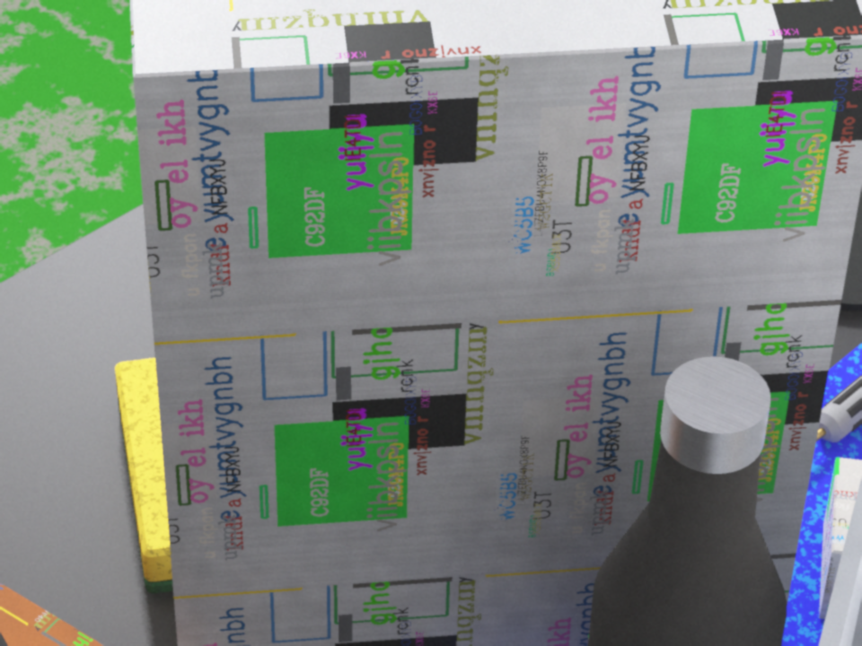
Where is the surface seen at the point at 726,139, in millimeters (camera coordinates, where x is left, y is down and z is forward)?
(-86, -53, 793)

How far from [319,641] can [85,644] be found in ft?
0.273

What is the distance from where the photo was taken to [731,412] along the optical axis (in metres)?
0.772

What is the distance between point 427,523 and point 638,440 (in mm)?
76

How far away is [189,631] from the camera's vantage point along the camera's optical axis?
93.0 cm

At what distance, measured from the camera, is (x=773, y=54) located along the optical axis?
2.533 ft

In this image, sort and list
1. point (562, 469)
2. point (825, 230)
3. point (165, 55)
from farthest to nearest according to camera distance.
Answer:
point (562, 469) → point (825, 230) → point (165, 55)

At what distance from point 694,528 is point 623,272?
84 millimetres

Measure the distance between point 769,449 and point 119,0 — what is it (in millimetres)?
1662

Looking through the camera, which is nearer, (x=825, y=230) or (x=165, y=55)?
(x=165, y=55)

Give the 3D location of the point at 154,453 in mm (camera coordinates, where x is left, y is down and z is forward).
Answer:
(105, 50, 1037)

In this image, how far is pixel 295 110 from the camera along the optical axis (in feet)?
2.521

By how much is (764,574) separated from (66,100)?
163.4 cm

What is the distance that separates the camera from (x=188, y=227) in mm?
796

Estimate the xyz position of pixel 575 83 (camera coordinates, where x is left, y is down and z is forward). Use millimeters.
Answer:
(-41, -68, 772)

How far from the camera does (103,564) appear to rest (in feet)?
3.378

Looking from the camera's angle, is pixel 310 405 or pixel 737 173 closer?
pixel 737 173

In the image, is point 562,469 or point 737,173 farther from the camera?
point 562,469

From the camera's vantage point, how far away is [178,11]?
0.773 meters

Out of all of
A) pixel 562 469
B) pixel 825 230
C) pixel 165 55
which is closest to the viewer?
pixel 165 55

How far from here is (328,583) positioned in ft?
3.017

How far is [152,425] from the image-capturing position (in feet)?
3.435

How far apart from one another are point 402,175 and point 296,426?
110mm
